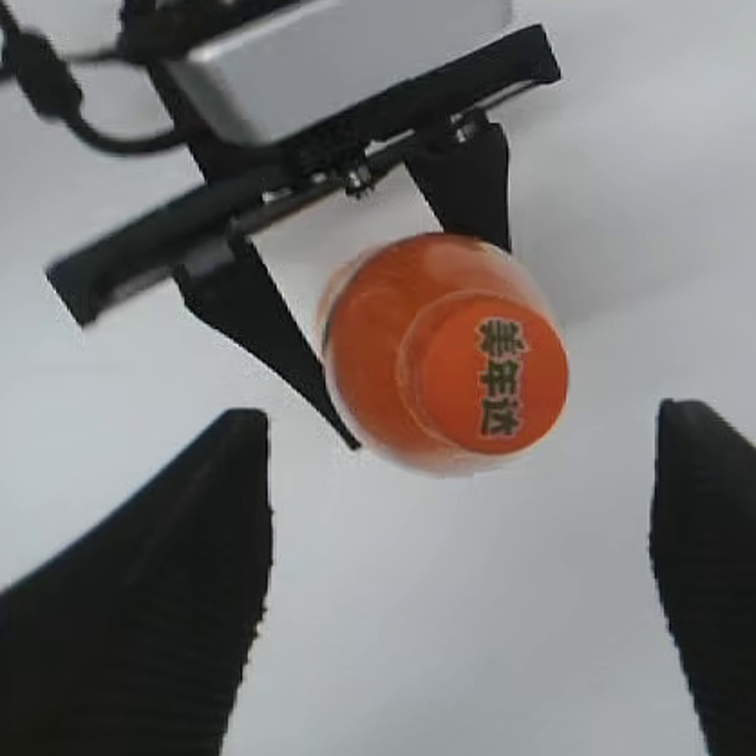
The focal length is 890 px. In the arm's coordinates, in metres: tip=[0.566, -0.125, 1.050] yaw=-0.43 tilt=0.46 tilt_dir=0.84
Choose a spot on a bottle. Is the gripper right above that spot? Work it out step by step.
Bottle: pixel (447, 371)
Going straight down, the gripper lands at: (428, 425)
Error right in the picture ≈ 0.003 m
Error up in the picture ≈ 0.010 m
Picture right, in the arm's axes = (cos(yaw), sin(yaw)) = (cos(-0.43), sin(-0.43)) = (0.909, -0.417)
Picture up, in the arm's axes = (-sin(yaw), cos(yaw)) = (0.417, 0.909)
Move = error right × picture right + error up × picture up = 0.003 × (0.909, -0.417) + 0.010 × (0.417, 0.909) = (0.007, 0.008) m
Target = tip + move = (0.566, -0.125) + (0.007, 0.008) = (0.573, -0.117) m
Distance to move = √(0.007² + 0.008²) = 0.011 m
Lined up (within 0.02 m)? 0.011 < 0.02, so yes
